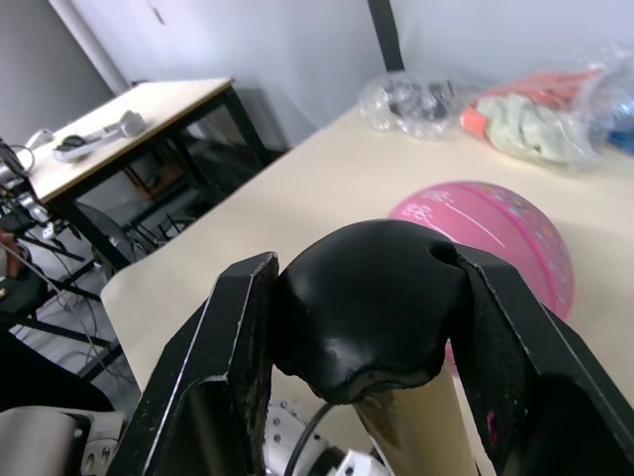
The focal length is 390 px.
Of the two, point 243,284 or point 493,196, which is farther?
point 493,196

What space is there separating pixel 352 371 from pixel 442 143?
677 mm

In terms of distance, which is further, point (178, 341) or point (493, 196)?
point (493, 196)

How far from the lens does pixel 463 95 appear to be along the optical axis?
2.324 feet

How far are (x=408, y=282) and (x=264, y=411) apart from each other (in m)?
0.037

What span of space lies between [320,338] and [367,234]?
0.028 meters

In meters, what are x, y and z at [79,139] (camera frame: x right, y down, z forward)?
(-0.881, -0.339, 1.400)

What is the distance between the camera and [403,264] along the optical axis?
0.081 metres

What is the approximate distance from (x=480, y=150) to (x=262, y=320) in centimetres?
62.9

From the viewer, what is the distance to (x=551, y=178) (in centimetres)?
52.1

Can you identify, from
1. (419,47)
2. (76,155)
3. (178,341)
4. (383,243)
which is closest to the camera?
(178,341)

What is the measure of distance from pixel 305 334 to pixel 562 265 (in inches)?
11.61

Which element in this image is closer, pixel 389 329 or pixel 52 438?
pixel 389 329

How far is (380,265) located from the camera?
0.265ft

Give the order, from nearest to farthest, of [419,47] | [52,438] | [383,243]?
[383,243]
[52,438]
[419,47]

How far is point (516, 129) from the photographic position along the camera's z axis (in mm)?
549

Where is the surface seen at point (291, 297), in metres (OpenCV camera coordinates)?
(-0.006, 0.014, 0.083)

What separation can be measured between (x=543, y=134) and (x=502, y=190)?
274 mm

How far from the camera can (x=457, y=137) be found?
0.676 meters

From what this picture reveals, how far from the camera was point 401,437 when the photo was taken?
10.3 cm

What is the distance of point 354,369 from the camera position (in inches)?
2.72

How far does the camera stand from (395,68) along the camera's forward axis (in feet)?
3.397

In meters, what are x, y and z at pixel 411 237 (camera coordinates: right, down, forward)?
(0.021, 0.001, 0.089)
